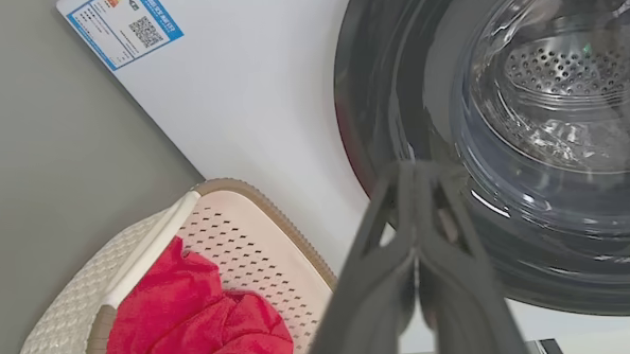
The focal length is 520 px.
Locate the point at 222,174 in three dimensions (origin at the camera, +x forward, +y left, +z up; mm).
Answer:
(576, 95, 5)

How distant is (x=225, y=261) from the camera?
23.27 inches

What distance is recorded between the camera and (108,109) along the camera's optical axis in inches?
22.68

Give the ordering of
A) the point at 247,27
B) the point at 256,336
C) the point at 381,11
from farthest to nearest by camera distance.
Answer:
the point at 256,336 > the point at 247,27 > the point at 381,11

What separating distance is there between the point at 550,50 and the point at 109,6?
39.1cm

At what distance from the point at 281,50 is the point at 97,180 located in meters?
0.23

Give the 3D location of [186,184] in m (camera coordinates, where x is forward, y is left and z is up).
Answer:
(0.624, 0.141, -0.006)

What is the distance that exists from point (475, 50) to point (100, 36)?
1.132ft

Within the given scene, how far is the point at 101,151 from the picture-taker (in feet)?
1.84

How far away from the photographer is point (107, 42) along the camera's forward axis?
51.1 centimetres

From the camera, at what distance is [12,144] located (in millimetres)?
500

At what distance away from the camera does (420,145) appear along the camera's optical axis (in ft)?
1.51

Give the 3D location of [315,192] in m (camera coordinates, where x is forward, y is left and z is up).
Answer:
(0.551, -0.001, -0.015)

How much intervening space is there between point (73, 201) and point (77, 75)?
0.13 metres

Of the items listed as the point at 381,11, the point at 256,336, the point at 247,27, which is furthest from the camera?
the point at 256,336

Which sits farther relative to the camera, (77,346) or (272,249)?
(272,249)

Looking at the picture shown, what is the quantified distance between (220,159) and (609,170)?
393mm

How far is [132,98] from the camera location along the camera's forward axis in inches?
23.61

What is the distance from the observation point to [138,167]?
58.8 cm

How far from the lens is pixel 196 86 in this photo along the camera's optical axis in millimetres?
510

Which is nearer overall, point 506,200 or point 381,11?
point 381,11

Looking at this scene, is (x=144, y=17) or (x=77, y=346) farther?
(x=144, y=17)

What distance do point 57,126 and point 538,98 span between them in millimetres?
448
